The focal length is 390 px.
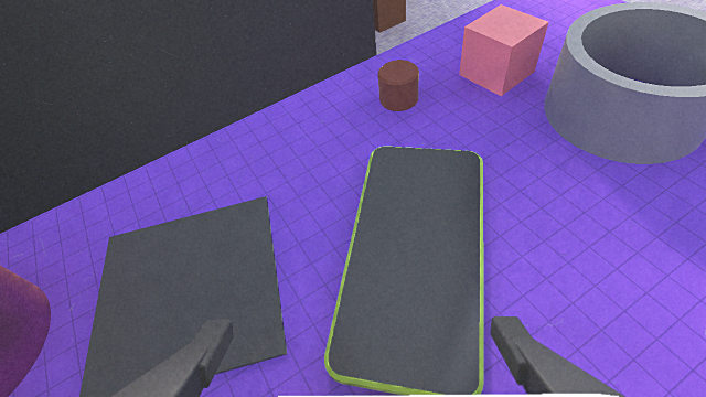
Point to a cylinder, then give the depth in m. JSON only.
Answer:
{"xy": [398, 85], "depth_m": 0.259}

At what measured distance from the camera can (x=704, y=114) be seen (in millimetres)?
197

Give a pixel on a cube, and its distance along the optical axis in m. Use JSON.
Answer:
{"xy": [502, 49], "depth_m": 0.252}

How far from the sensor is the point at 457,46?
318 mm

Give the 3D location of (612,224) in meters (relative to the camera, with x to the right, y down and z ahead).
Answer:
(0.136, 0.014, 0.205)

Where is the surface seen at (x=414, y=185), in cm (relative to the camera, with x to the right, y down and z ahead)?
(3.5, -0.7, 22.5)

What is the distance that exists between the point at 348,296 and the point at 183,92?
1.780 feet

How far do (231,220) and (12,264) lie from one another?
0.444 ft

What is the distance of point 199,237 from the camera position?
228 millimetres

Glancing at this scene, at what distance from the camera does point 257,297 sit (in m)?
0.201

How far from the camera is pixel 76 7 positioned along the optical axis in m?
0.473

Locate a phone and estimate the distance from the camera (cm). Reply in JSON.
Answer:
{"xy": [414, 278], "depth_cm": 19.0}

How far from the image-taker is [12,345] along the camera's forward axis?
0.606 ft

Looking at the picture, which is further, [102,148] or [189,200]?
[102,148]

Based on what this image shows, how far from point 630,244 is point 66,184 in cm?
71.6

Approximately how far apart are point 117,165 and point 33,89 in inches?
6.22

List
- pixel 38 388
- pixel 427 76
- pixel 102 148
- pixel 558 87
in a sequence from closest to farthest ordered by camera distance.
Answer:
1. pixel 38 388
2. pixel 558 87
3. pixel 427 76
4. pixel 102 148

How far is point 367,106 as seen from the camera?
0.286 meters

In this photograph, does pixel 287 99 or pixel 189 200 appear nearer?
pixel 189 200

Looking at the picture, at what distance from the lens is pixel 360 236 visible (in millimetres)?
209

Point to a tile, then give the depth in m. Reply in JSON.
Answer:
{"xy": [183, 292], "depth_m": 0.207}
